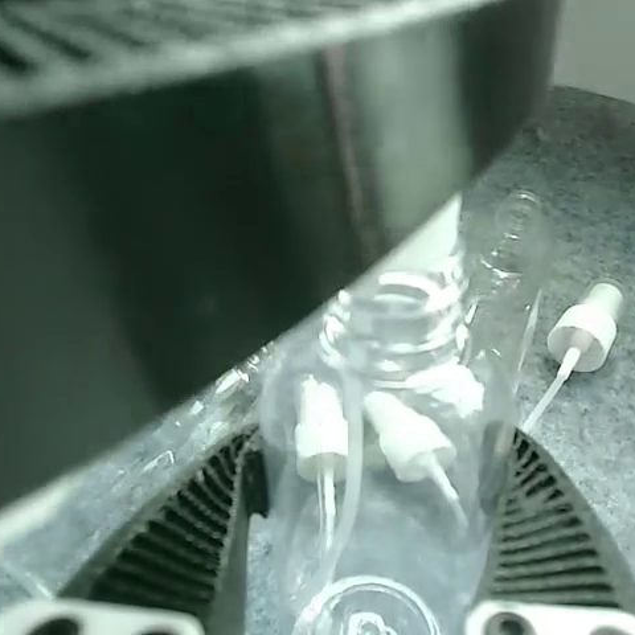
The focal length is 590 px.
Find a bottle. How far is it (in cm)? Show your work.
Pixel: (508, 252)
Opposite edges: (470, 291), (540, 291)
Span in the image = 540 - 470 = 70 px
Physical span ≈ 3.2 cm
Depth = focal length × physical span / span in the image = 590 × 3.2 / 70 = 27.0 cm
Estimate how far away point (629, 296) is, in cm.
27.3
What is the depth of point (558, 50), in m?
0.39
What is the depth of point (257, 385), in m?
0.23
